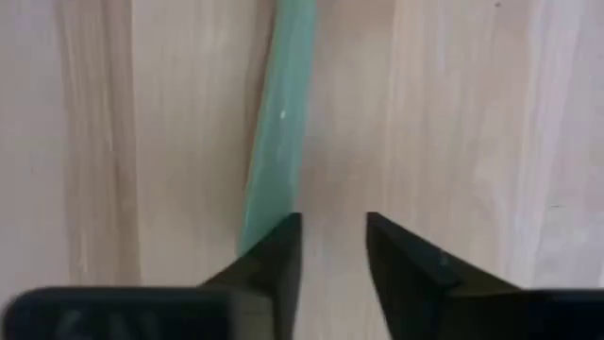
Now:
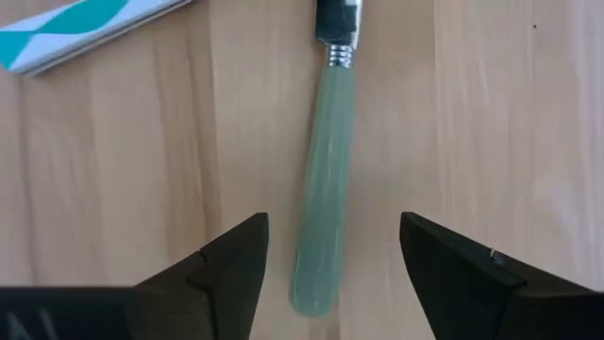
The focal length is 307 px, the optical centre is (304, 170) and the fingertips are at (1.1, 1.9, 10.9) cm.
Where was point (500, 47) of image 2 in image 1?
[461, 21]
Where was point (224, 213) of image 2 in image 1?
[138, 184]
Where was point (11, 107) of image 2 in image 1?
out of view
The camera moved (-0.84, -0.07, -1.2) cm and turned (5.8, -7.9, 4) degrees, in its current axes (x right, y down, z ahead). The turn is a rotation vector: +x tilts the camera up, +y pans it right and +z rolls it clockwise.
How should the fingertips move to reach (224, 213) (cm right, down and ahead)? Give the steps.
In image 1: (138, 184)
Lens distortion: small
Corrected for the turn = (138, 184) rotated by (-5.8, 7.9, -4) degrees = (190, 223)
Disparity in x = 190 − 224 = -34 px
Pixels from centre = 190 − 304 = -114 px
Depth = (focal length × move right − pixels from centre × move ahead) / disparity = (307 × (-0.84) − (-114) × (-1.2)) / (-34) = (-257.88 − 136.8) / (-34) = -394.68 / (-34) = 11.6 cm
Right of the camera = (x − centre x) × depth / focal length = (224 − 304) × 11.6 / 307 = -3.0 cm
Down from the camera = (y − centre y) × depth / focal length = (213 − 170) × 11.6 / 307 = 1.6 cm
Offset = (right, down, depth) − fingertips = (-3.0, 1.6, 11.6) − (1.1, 1.9, 10.9) = (-4.1, -0.3, 0.7) cm
Between the fingers? maybe
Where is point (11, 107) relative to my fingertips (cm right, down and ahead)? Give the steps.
In image 1: out of view, so can't triangulate
Depth by eye ≈ 11.3 cm
Right of the camera = (x − centre x) × depth / focal length = (11 − 304) × 11.3 / 307 = -10.8 cm
Down from the camera = (y − centre y) × depth / focal length = (107 − 170) × 11.3 / 307 = -2.3 cm
Offset = (right, down, depth) − fingertips = (-10.8, -2.3, 11.3) − (1.1, 1.9, 10.9) = (-11.9, -4.2, 0.4) cm
Between the fingers? no
